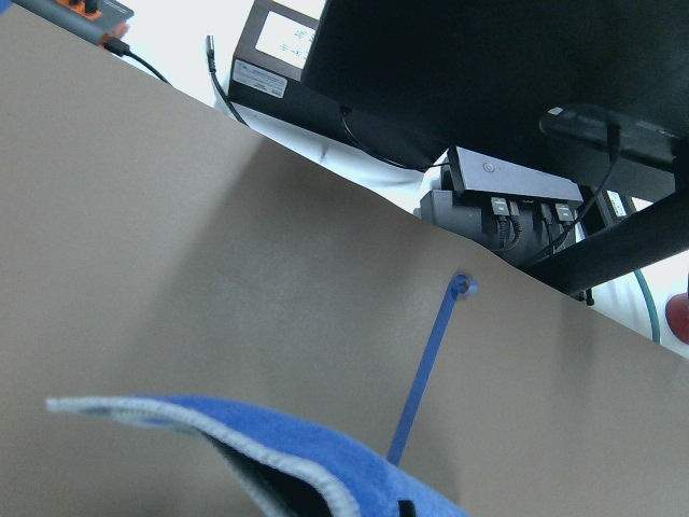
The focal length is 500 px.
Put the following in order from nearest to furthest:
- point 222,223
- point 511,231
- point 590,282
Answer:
point 222,223
point 590,282
point 511,231

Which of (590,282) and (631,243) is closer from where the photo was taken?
(631,243)

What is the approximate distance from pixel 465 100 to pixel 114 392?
1.017 feet

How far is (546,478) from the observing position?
0.378m

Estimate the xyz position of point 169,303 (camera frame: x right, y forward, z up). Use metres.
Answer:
(-0.120, 0.338, -0.031)

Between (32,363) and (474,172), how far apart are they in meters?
0.408

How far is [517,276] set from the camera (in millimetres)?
427

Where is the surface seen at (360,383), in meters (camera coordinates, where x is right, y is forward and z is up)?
(0.010, 0.359, -0.092)

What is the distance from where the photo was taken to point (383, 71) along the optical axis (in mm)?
367

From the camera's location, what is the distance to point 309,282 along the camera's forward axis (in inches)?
14.62

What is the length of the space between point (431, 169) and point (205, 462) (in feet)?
1.257

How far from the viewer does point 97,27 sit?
462mm

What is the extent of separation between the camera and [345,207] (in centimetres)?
39.9

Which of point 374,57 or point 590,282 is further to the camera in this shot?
point 590,282

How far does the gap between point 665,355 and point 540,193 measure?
0.191m

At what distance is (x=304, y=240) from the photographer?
14.98 inches

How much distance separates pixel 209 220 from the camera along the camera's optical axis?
1.193 ft

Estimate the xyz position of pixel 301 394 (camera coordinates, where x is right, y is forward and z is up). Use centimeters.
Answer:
(-3.0, 34.4, -9.5)

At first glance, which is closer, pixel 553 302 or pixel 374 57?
pixel 374 57

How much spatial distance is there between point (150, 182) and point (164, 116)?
5.6 cm

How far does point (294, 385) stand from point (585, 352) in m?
0.252

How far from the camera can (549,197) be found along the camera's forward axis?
51.8cm

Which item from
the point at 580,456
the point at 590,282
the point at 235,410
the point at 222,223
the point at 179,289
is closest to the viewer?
the point at 235,410
